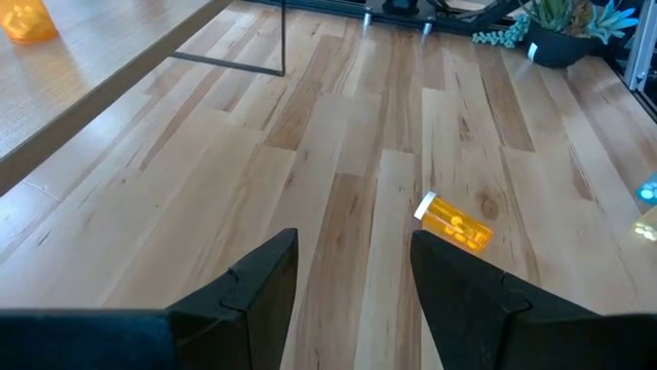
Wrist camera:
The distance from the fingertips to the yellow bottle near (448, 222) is 20.5 cm.
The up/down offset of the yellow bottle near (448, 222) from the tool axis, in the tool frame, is 7.3 cm down.
